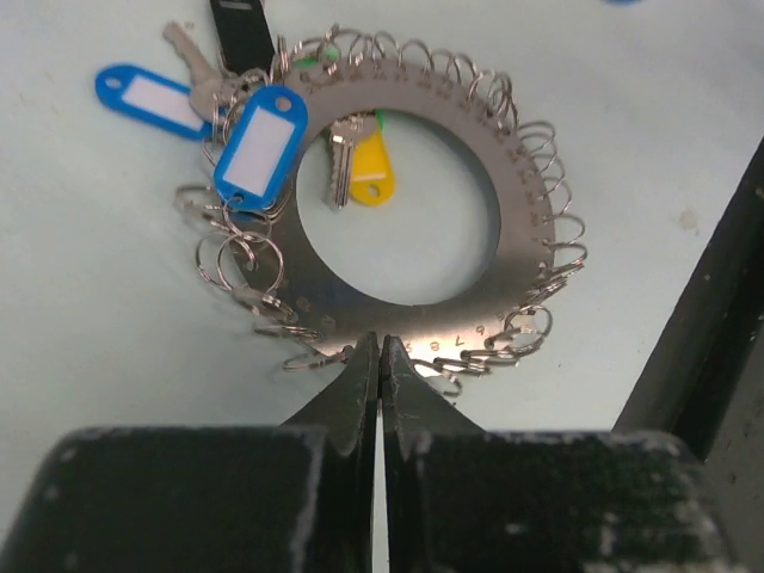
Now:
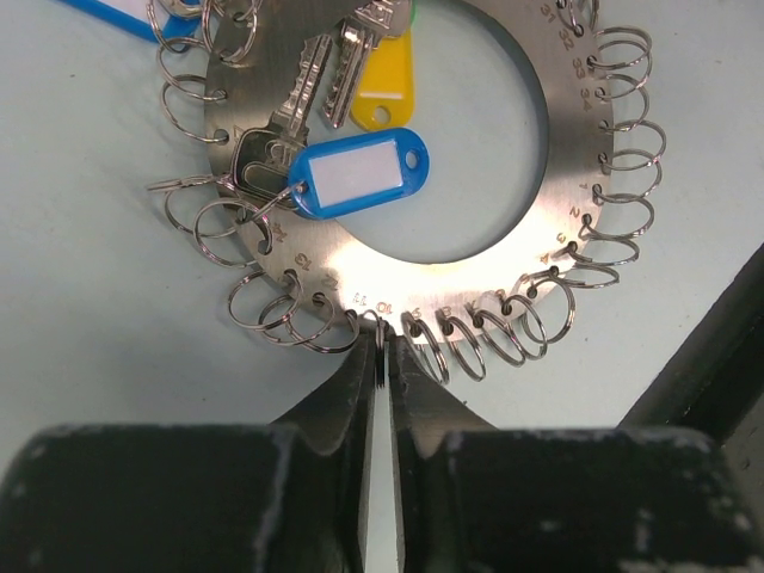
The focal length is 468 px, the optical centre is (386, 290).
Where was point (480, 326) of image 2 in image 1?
[467, 356]
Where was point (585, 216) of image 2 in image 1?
[540, 263]
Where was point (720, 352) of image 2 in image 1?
[679, 374]
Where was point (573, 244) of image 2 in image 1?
[533, 284]
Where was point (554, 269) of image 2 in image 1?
[522, 307]
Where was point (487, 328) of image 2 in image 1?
[474, 357]
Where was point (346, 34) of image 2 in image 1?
[334, 138]
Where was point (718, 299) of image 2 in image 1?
[663, 326]
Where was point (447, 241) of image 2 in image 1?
[428, 288]
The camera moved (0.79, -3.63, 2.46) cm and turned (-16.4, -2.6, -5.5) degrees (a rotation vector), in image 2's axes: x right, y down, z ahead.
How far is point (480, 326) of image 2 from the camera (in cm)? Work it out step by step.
Match in image 1: (467, 356)
Lens distortion: small
Without the rotation = (467, 356) rotated by (16.4, 2.6, 5.5) degrees = (489, 230)
Parallax in y = 230 - 326 = -96 px
Pixels from centre = 230 - 290 = -60 px
Depth = (focal length * move down - pixels from centre * move ahead) / parallax = (468 * (-3.63) - (-60) * 2.46) / (-96) = (-1698.84 - (-147.6)) / (-96) = -1551.24 / (-96) = 16.2 cm
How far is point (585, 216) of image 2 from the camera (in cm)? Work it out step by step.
Match in image 1: (540, 263)
Lens distortion: small
Without the rotation = (540, 263) rotated by (16.4, 2.6, 5.5) degrees = (582, 139)
Parallax in y = 139 - 216 = -77 px
Pixels from centre = 139 - 290 = -151 px
Depth = (focal length * move down - pixels from centre * move ahead) / parallax = (468 * (-3.63) - (-151) * 2.46) / (-77) = (-1698.84 - (-371.46)) / (-77) = -1327.38 / (-77) = 17.2 cm
